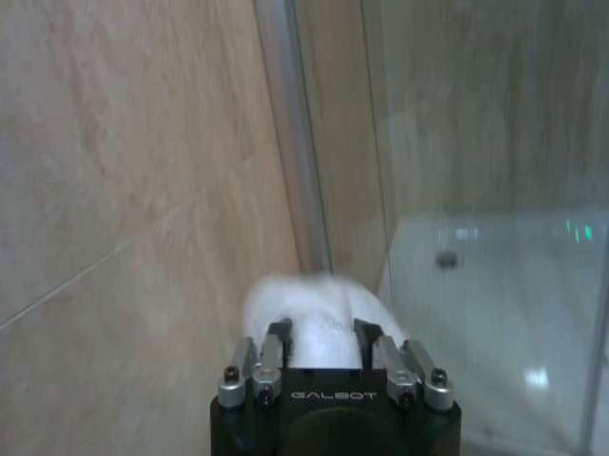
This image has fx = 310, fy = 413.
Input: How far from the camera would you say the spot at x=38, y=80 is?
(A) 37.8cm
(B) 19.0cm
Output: B
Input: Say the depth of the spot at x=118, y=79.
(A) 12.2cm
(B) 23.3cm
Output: B
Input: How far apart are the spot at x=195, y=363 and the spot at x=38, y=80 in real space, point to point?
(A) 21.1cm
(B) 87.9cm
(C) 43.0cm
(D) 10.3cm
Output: A
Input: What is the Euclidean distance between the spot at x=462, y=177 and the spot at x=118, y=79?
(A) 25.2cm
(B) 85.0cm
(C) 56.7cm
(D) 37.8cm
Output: D
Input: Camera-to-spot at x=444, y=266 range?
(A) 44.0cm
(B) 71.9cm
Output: A
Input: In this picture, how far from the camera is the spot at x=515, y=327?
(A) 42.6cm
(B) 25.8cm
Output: A
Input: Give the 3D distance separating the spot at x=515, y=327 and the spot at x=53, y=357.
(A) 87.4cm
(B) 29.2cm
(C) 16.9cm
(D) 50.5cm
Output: D
